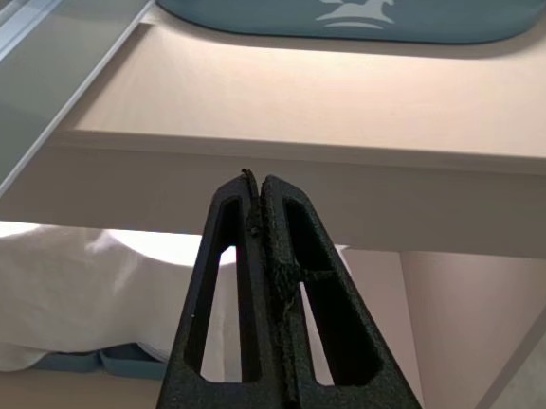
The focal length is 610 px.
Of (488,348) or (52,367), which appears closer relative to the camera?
(488,348)

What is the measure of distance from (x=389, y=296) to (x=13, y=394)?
21.67 inches

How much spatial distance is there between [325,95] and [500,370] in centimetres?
34.2

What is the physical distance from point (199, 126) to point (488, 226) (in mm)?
219

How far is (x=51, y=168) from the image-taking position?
15.98 inches

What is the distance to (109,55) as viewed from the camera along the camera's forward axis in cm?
42.5

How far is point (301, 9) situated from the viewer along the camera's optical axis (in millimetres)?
466

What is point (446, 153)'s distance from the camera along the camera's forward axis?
398 millimetres

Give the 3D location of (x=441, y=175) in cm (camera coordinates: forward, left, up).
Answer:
(41.6, -10.8, 1.8)

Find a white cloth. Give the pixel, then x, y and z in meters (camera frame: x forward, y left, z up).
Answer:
(44, 304), at (0.695, 0.269, -0.117)

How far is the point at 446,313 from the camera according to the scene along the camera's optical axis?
76.1cm

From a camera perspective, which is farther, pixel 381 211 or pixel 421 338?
pixel 421 338

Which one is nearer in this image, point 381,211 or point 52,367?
point 381,211

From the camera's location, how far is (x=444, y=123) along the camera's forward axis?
419 millimetres

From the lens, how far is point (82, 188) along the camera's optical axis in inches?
16.63

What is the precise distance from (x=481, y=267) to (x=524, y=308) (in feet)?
0.359

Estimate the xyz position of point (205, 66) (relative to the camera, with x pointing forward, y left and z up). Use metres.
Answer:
(0.445, 0.050, 0.099)

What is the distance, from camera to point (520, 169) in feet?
1.340

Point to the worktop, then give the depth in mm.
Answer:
(356, 106), 424 mm
